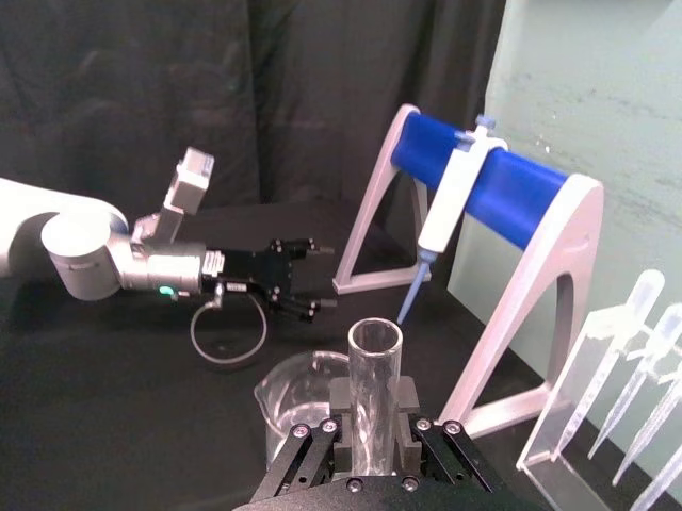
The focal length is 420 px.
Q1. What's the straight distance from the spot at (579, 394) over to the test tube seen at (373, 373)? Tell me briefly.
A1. Best guess: 11.7 in.

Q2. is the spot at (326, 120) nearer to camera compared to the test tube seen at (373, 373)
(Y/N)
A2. N.

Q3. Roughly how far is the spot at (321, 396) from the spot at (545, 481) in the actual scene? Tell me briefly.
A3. roughly 9.1 in

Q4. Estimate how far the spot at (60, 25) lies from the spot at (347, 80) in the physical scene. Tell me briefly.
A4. About 19.0 in, straight-line.

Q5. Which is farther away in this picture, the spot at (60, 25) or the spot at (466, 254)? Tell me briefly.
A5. Probably the spot at (466, 254).

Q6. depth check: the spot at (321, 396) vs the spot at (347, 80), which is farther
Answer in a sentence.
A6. The more distant is the spot at (347, 80).

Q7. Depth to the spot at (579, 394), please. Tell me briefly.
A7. Looks like 13.7 in.

